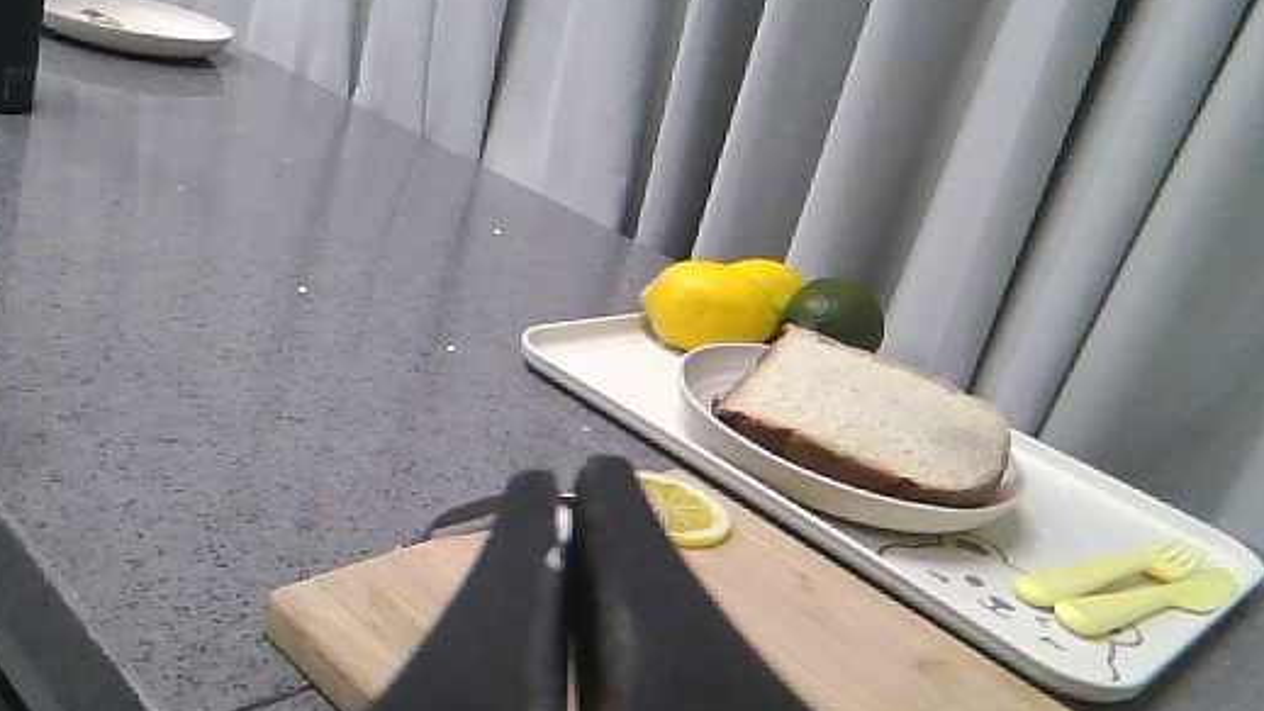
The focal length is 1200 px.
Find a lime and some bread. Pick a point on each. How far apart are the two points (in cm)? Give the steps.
Lime: at (836, 305), depth ≈ 79.5 cm
Bread: at (851, 415), depth ≈ 62.7 cm
Gap across the image ≈ 5.6 cm
Depth gap = 79.5 − 62.7 = 16.8 cm
Total distance = √(gap across the image² + depth gap²) = √(5.6² + 16.8²) = 17.7 cm
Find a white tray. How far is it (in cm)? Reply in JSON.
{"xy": [1080, 512], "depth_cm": 69.6}
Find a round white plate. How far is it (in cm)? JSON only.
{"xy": [709, 366], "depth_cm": 72.0}
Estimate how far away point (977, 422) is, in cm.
63.4
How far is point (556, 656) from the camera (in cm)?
8.0
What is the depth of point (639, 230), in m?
1.084
